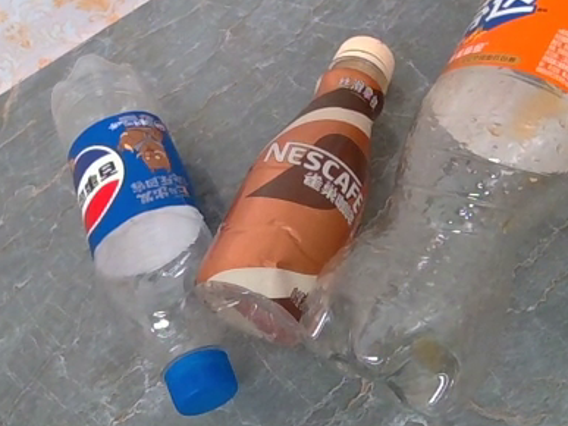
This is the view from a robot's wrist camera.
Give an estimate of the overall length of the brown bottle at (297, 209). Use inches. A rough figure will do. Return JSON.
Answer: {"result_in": 6}
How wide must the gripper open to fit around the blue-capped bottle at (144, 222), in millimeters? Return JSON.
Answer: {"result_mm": 60}
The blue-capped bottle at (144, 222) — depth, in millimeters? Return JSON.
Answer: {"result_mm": 282}
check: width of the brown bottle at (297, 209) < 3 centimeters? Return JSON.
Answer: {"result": false}
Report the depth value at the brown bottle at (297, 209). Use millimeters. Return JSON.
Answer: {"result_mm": 241}
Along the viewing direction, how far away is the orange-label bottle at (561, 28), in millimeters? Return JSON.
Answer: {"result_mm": 212}
